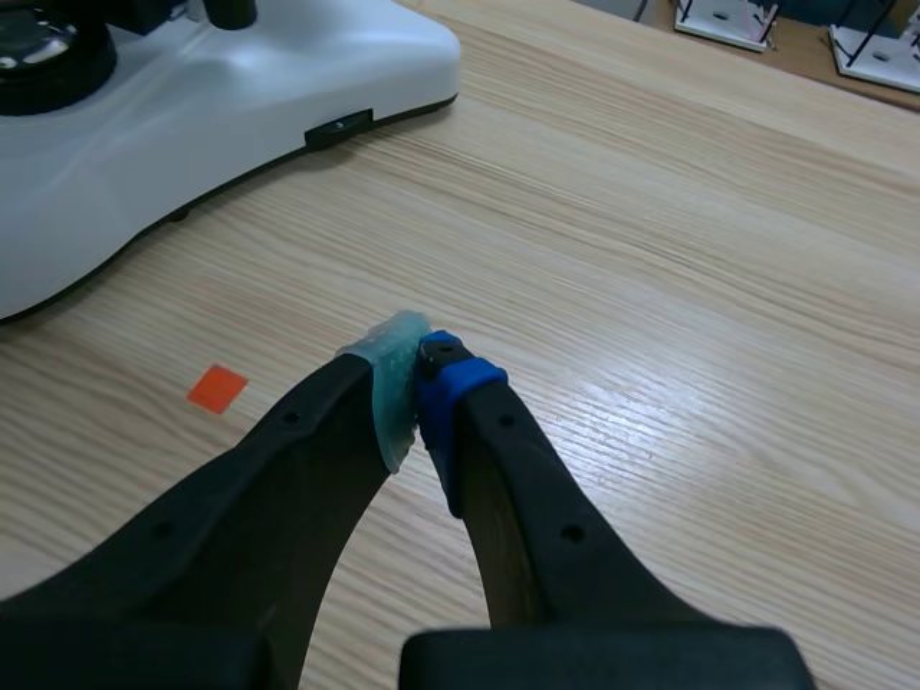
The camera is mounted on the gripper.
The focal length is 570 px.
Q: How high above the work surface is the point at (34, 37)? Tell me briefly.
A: Its height is 3.4 inches.
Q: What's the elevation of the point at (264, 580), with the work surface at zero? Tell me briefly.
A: Its height is 6.0 inches.
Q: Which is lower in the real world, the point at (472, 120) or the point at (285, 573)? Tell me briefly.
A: The point at (472, 120) is lower.
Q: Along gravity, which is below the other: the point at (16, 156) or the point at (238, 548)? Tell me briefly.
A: It's the point at (16, 156).
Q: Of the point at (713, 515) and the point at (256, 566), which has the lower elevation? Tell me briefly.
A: It's the point at (713, 515).
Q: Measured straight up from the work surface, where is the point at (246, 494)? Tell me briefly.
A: It's 6.4 inches up.
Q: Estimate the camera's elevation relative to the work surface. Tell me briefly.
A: The camera is at 9.4 inches.
